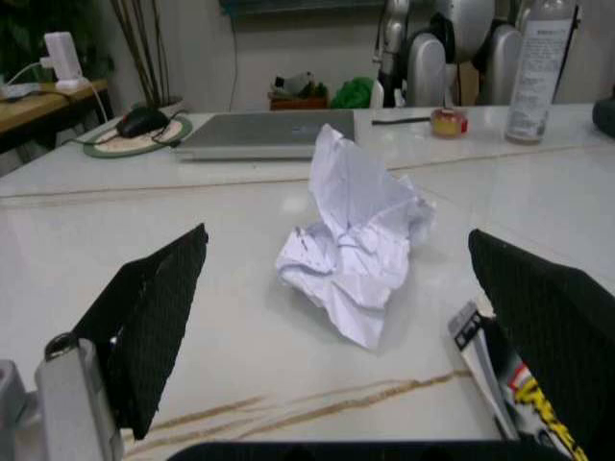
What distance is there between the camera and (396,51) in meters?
0.834

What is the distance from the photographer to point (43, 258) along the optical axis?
0.340 metres

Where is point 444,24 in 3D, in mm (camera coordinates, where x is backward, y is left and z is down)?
(-771, -351, -396)

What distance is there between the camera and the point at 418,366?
217 millimetres

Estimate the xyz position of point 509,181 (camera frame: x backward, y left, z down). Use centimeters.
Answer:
(-40.7, -27.2, -5.3)

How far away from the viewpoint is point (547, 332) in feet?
0.276

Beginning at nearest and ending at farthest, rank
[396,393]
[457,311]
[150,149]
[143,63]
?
[396,393]
[457,311]
[150,149]
[143,63]

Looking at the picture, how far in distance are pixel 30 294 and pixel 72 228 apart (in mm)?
101

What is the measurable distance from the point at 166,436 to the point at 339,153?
0.218 meters

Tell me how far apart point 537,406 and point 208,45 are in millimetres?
2530

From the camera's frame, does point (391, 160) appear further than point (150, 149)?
No

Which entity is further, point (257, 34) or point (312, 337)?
point (257, 34)

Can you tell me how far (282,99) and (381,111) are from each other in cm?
150.5

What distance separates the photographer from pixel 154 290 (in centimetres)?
8.4

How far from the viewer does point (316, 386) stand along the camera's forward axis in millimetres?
211

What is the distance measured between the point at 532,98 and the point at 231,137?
1.586 feet

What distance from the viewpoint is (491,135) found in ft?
1.744

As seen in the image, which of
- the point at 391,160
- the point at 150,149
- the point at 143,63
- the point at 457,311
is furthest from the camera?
the point at 143,63

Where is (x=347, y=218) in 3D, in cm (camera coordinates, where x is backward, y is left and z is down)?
(-29.9, -4.1, -1.2)

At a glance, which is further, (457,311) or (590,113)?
(590,113)

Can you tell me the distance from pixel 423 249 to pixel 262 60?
2.216 metres

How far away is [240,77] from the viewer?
91.61 inches

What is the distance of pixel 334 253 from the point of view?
272mm
